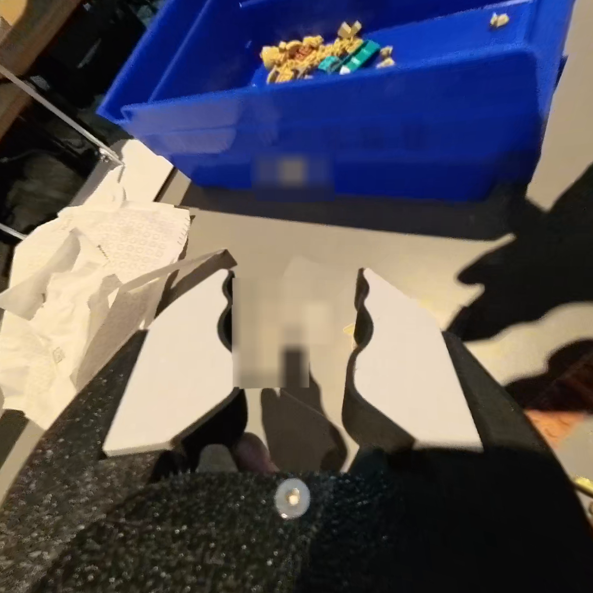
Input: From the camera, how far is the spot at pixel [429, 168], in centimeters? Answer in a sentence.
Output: Along the camera's viewing axis, the spot at pixel [429, 168] is 17.5 centimeters out.
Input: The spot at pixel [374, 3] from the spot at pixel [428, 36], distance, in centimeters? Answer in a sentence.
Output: The real-world distance between the spot at pixel [374, 3] and the spot at pixel [428, 36] is approximately 6.0 centimeters.
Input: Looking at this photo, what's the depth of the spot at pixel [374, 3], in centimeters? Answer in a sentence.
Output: From where the picture was taken, the spot at pixel [374, 3] is about 26.8 centimeters away.
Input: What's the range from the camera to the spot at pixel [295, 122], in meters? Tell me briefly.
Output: The depth of the spot at pixel [295, 122] is 0.171 meters.
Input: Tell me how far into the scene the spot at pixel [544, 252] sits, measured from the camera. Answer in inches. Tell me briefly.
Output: The spot at pixel [544, 252] sits 6.6 inches from the camera.
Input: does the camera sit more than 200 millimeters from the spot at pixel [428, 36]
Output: Yes
